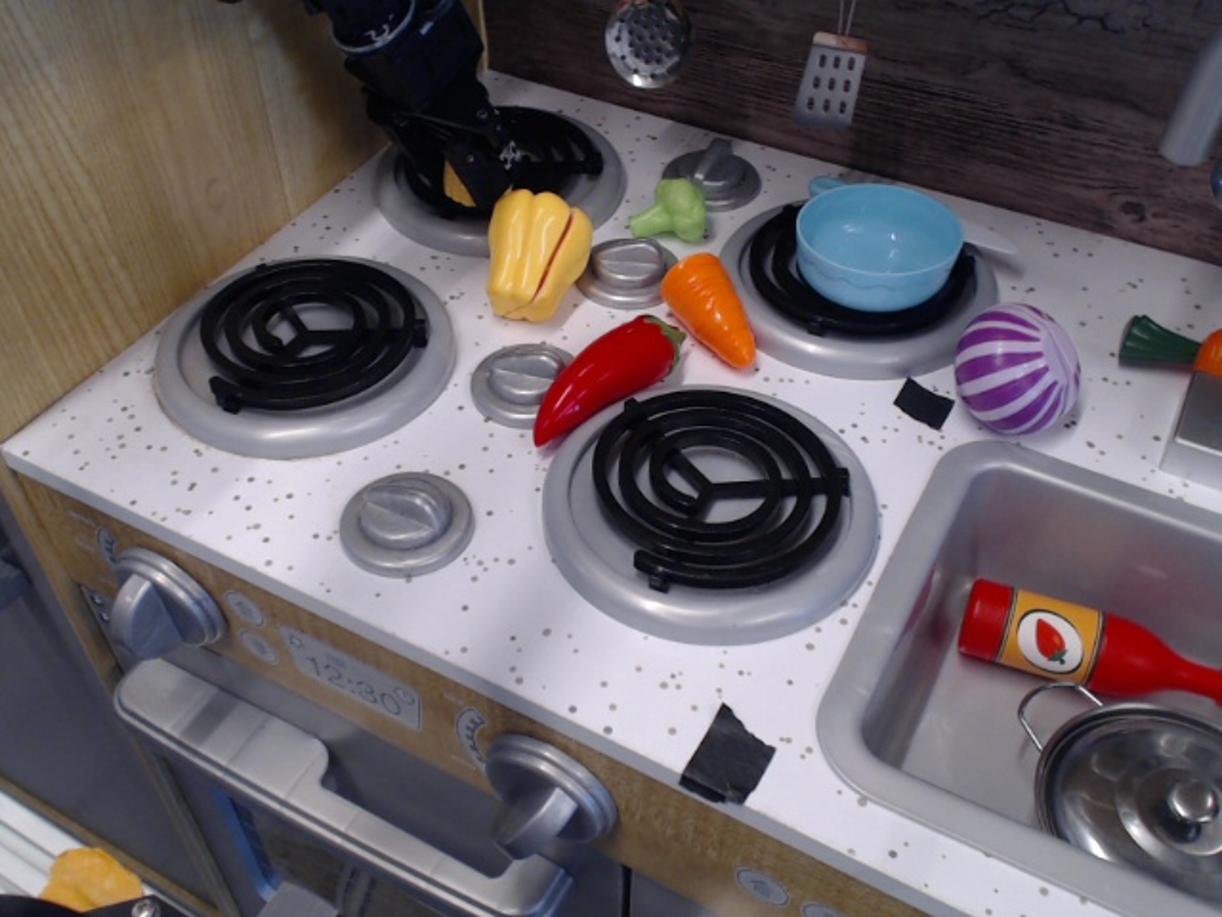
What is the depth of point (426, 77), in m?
0.522
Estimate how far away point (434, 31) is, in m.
0.513
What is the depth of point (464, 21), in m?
0.524
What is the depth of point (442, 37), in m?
0.518
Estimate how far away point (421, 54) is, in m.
0.514
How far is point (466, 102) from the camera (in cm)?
52.7
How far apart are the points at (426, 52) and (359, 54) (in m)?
0.032
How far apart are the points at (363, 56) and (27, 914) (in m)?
0.366
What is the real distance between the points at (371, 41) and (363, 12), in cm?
1.2
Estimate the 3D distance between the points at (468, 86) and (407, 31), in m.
0.044
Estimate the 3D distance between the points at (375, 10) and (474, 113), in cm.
6.1
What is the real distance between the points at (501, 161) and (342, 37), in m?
0.086
